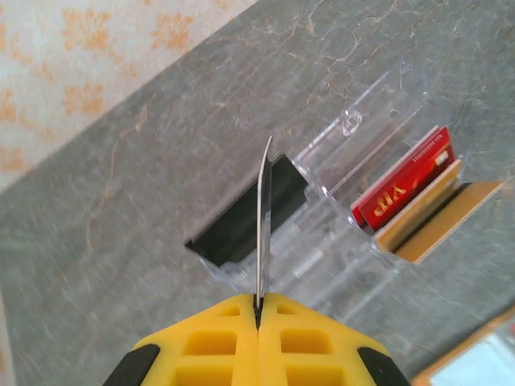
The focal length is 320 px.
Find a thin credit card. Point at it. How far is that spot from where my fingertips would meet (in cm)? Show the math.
Where the fingertips would meet: at (257, 310), depth: about 9.4 cm
Thin credit card: at (397, 189), depth: about 23.3 cm
Ahead = object depth - fingertip depth = 23.3 - 9.4 = 13.9 cm
Right of the fingertips: about 10.6 cm
Down from the fingertips: about -3.8 cm
Distance = sqrt(ahead^2 + right^2 + down^2) = sqrt(13.9^2 + 10.6^2 + (-3.8)^2) = 17.9 cm
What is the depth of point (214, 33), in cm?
41.2
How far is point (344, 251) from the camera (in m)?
0.289
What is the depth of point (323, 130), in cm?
32.8
